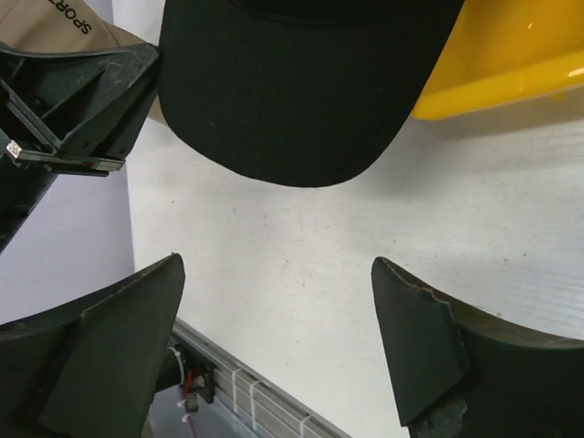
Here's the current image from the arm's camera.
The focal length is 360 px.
In a re-render with exponential distance fog, which would show weaker contrast, the black hat at x=293, y=91 or the tan hat at x=41, y=26? Format: JSON
=> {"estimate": "the tan hat"}
Sorting the image centre and the tan hat at x=41, y=26 by x descending, which comes first, the object or the centre? Format: JSON
=> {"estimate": "the centre"}
Would a small rightward shift of the gripper, as seen by the wrist camera, take it toward or away from the tan hat at x=41, y=26? Format: JSON
=> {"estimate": "away from"}
